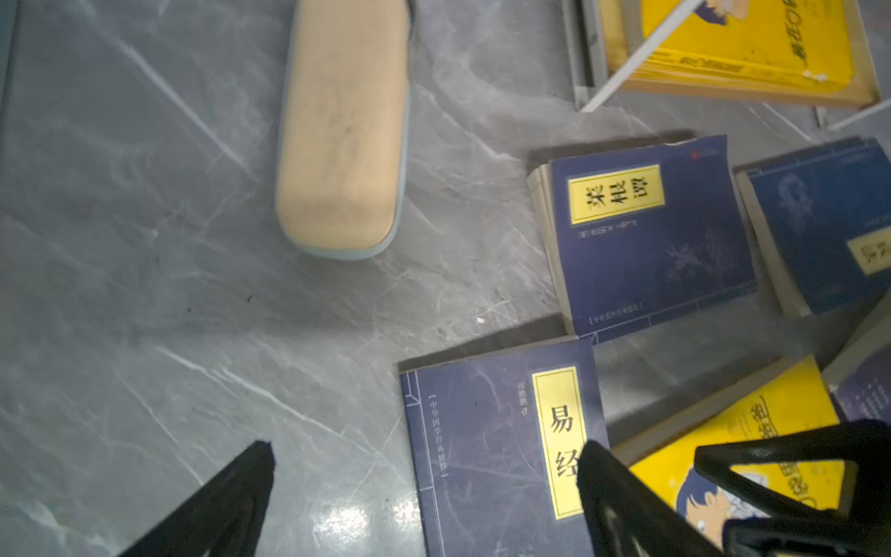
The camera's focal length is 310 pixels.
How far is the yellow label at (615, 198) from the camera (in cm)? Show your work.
Actual size ~ 3.0 cm
Edge pixels: (611, 173), (618, 214)
Size in pixels = sqrt((618 - 611)**2 + (214 - 173)**2) = 42 px
Distance = focal length * actual size / size in pixels = 310 * 3.0 / 42 = 22.1 cm
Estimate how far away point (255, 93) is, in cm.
22.0
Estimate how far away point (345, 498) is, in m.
0.197
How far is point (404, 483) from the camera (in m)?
0.205
